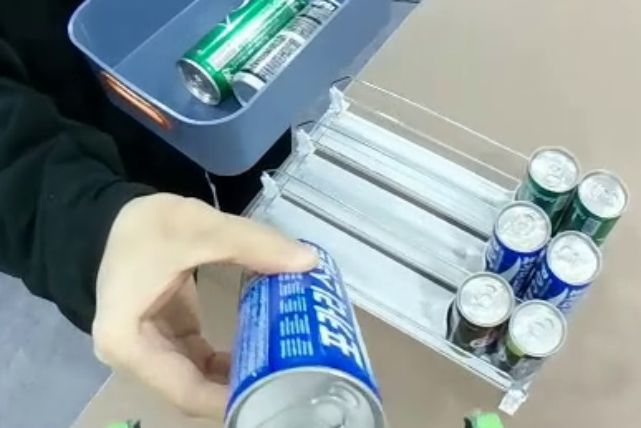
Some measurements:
If the image's left-right axis were reversed, which side of the blue can at [570, 264] would the green can at [209, 65] be on: left or right?
Answer: right
Dragging the mouse pointer from the dark can at [486, 301] to the green can at [209, 65] in this image, which way would it move, right or left?
Answer: left
Splitting the image down the middle, would the left piece hold more or less of the dark can at [486, 301] than the right piece?
Answer: less
